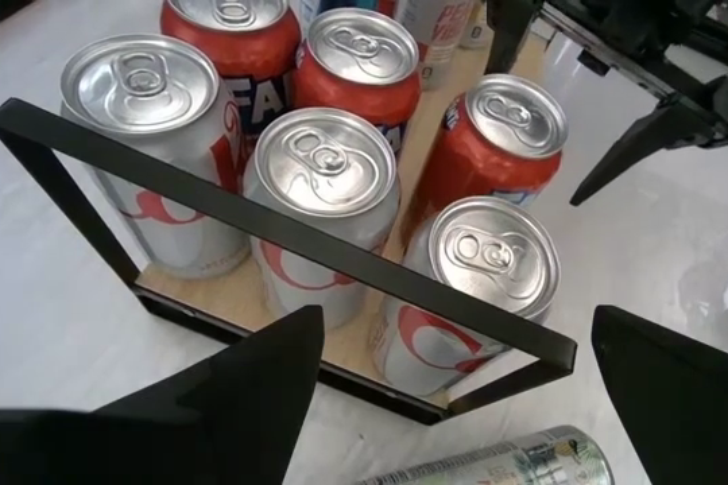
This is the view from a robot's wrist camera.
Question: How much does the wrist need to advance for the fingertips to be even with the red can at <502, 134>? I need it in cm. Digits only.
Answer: 10.9

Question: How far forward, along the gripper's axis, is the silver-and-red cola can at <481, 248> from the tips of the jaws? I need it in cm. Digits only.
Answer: 6.3

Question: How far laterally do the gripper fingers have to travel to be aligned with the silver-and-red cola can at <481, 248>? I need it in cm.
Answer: 1.6 right

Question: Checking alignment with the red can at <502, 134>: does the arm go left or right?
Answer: right

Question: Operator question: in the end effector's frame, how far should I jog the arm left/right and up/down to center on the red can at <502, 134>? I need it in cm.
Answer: 2.9 right; 3.6 up

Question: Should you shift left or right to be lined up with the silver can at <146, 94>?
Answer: left

